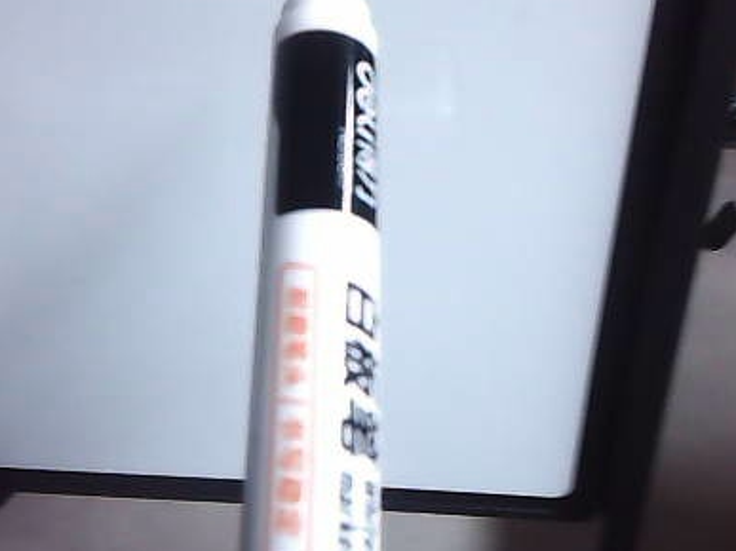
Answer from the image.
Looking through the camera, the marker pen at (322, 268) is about 3.6 in away.
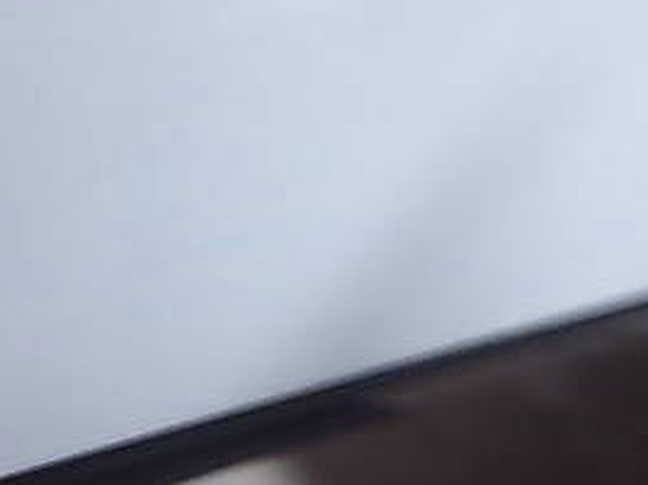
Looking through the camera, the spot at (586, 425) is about 68.9 in away.
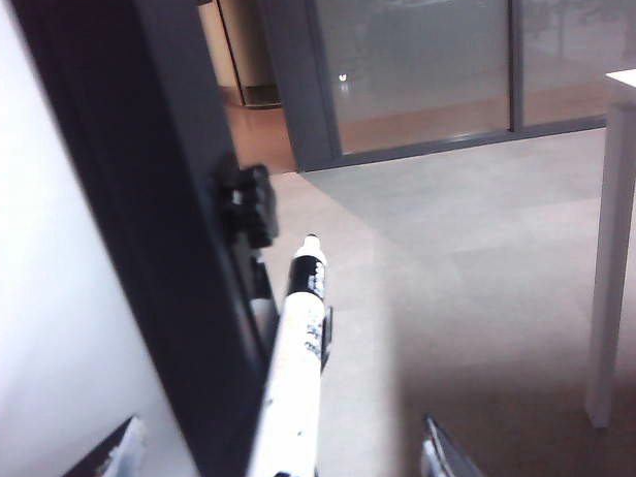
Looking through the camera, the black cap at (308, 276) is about 6.6 in away.
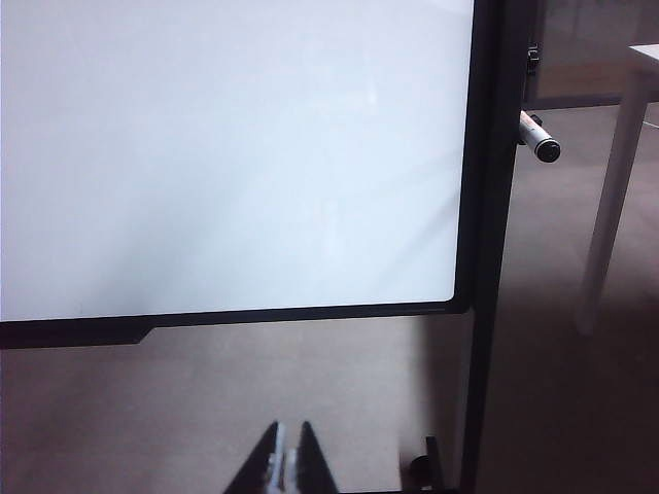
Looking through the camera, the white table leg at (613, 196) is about 42.9 in away.
